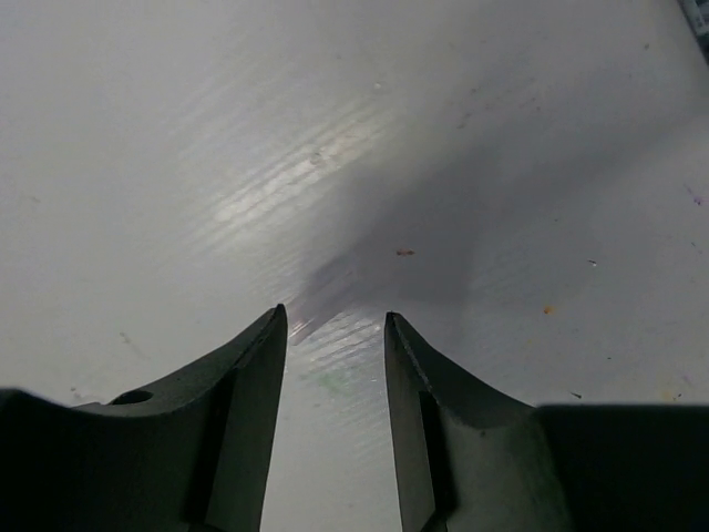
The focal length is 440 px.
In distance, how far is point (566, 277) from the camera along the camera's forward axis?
0.151 meters

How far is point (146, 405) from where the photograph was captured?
0.070 metres

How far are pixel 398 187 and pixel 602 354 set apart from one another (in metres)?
0.097

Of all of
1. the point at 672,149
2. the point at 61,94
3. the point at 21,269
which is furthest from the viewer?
the point at 21,269

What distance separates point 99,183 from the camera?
0.166 metres

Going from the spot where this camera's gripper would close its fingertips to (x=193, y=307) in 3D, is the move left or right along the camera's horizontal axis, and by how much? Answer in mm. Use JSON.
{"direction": "left", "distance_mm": 59}

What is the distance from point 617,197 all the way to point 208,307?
0.154m

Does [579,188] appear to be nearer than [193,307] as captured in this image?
Yes

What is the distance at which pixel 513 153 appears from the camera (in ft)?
0.462

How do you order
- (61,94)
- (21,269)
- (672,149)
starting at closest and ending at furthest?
1. (672,149)
2. (61,94)
3. (21,269)

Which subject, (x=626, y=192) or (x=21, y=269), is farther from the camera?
(x=21, y=269)

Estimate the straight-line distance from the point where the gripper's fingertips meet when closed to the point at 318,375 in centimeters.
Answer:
4.0

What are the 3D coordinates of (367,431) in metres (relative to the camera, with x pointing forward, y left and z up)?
(0.184, -0.006, -0.069)

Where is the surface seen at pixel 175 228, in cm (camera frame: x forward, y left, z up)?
(16.7, 6.9, 1.5)

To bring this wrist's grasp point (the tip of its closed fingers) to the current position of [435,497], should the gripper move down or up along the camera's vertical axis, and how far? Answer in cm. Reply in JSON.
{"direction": "down", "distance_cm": 1.7}

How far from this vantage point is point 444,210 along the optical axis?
15.0cm

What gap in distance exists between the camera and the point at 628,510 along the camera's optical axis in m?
0.030

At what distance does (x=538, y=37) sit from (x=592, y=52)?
0.016m

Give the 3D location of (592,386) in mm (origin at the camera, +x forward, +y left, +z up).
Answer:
(163, -91, -44)

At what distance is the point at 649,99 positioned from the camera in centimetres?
13.0

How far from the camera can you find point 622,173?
138 millimetres

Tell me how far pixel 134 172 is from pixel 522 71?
140 millimetres

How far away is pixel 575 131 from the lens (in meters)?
0.136

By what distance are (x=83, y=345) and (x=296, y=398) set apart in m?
0.099

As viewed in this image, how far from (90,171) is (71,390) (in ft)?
0.348

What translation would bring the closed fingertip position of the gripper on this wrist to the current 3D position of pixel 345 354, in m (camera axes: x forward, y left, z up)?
(0.025, -0.003, -0.016)
